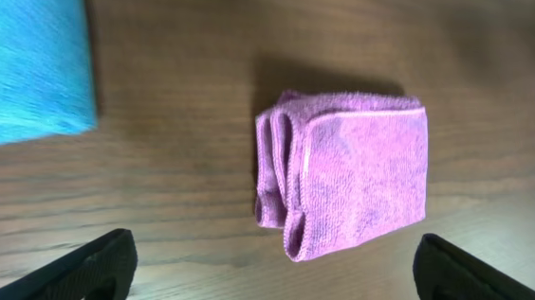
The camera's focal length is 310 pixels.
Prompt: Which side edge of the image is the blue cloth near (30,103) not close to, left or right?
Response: Right

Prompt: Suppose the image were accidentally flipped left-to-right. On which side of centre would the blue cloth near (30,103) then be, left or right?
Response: Right

